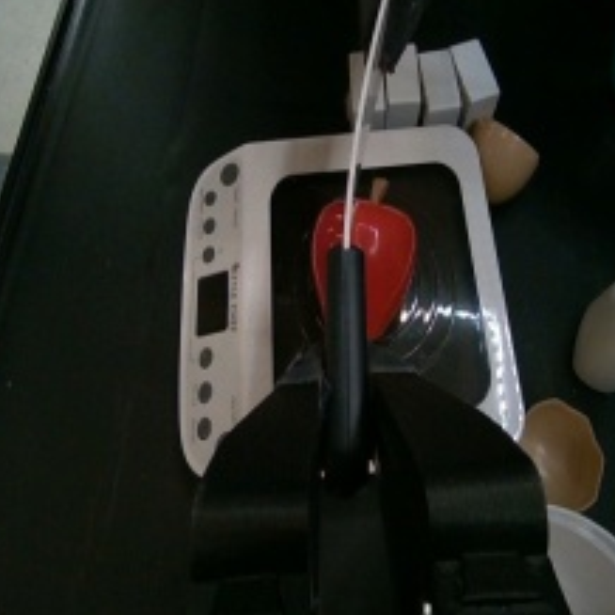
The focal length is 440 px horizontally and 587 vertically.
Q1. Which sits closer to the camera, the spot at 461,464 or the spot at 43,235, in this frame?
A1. The spot at 461,464.

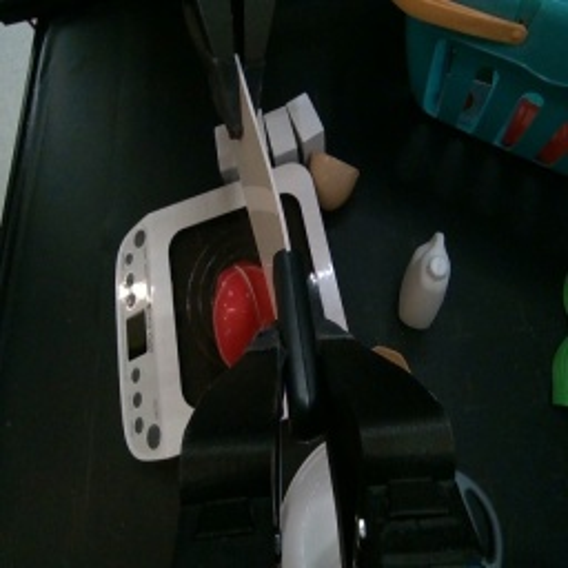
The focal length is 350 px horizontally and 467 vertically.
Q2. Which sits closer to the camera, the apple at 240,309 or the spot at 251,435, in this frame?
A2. The spot at 251,435.

